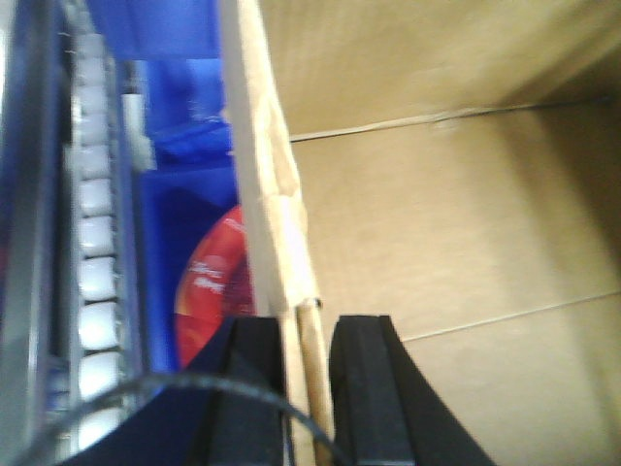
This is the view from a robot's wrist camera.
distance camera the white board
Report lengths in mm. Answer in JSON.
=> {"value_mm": null}
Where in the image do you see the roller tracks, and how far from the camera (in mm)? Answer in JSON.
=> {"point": [94, 243], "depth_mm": 421}
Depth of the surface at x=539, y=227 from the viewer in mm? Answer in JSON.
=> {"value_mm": 346}
